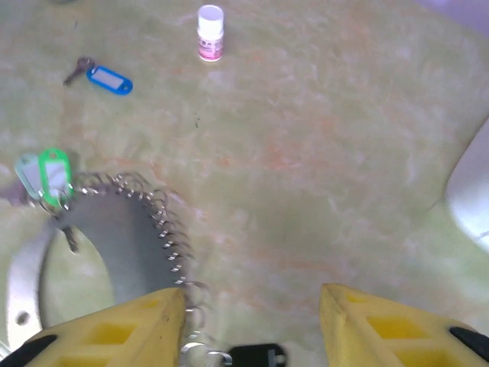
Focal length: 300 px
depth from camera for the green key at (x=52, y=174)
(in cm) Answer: Around 24.8 centimeters.
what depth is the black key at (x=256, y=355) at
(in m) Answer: Estimated at 0.221 meters.
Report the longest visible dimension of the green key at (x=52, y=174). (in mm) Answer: Around 50 millimeters, longest side.
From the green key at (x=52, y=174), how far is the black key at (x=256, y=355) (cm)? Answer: About 22.0 centimeters apart.
